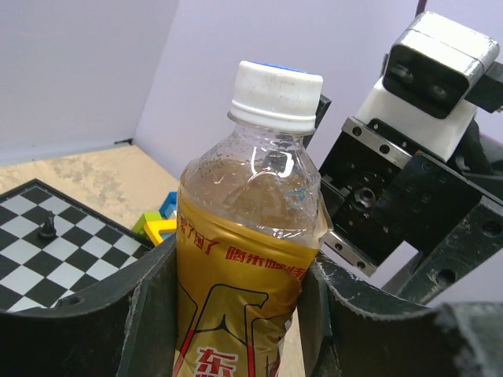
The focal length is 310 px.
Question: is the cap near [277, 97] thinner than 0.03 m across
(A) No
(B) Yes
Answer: (B) Yes

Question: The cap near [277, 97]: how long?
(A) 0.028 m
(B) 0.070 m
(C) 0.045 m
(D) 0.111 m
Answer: (A) 0.028 m

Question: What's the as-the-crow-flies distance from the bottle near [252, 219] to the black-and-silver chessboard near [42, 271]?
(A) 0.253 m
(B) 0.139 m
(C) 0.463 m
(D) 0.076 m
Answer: (C) 0.463 m

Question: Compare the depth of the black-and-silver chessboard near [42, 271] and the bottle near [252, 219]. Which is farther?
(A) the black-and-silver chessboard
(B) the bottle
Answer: (A) the black-and-silver chessboard

